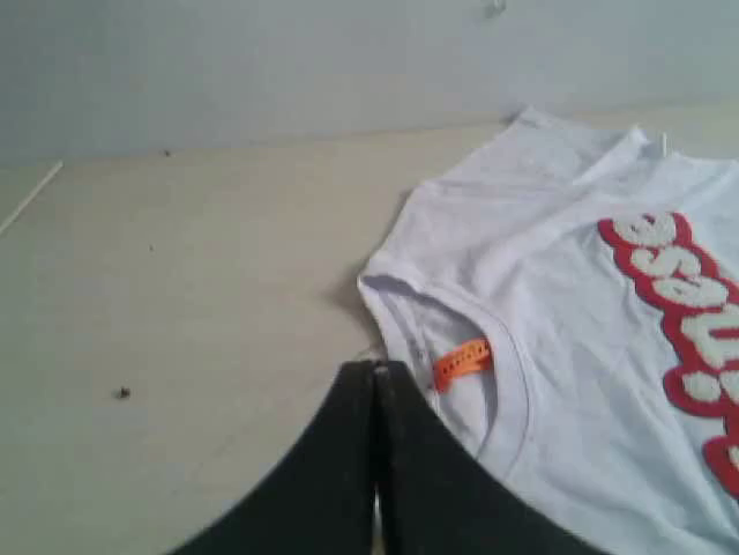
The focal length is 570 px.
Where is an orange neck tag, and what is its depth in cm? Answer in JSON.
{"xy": [462, 362], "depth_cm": 35.3}
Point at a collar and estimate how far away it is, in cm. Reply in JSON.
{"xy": [512, 357], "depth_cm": 35.9}
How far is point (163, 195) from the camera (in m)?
0.61
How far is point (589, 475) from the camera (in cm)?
29.5
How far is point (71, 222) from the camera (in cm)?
58.1
